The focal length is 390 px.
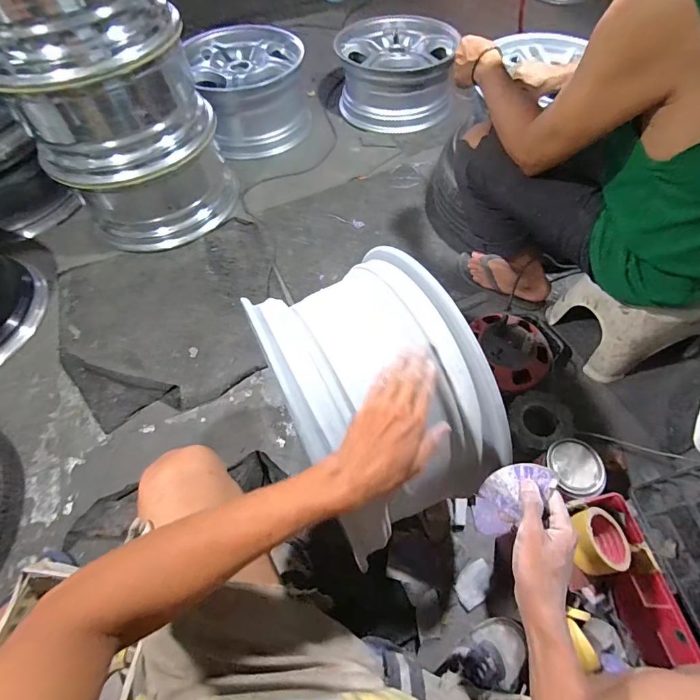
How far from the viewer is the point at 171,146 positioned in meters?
0.953

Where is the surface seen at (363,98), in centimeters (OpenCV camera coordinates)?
(4.8, -85.7, 132.9)

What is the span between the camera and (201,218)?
1122mm

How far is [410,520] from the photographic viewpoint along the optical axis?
72.7 centimetres

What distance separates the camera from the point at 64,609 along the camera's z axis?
0.282 metres

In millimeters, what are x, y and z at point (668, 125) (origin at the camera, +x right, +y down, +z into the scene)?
(396, -278, 469)

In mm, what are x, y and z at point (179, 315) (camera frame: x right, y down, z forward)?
(-420, -85, 977)

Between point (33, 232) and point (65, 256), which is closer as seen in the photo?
point (65, 256)

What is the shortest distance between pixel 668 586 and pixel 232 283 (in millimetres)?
1057

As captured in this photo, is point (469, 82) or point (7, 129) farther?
point (7, 129)

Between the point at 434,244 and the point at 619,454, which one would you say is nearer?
the point at 619,454

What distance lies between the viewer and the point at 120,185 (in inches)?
39.75

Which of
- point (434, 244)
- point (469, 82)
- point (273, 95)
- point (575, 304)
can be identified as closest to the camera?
point (469, 82)

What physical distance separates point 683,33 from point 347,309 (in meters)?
0.468

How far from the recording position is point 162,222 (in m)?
1.126

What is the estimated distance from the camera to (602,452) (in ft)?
2.576

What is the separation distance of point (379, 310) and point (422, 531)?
0.459m

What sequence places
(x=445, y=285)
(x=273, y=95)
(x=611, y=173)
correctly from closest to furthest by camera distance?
(x=611, y=173) → (x=445, y=285) → (x=273, y=95)

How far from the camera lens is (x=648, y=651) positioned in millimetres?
594

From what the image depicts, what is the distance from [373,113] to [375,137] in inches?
5.69

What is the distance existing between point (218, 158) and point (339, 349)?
87.0 cm

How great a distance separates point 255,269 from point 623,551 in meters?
0.986

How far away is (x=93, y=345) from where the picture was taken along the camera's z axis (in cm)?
96.8
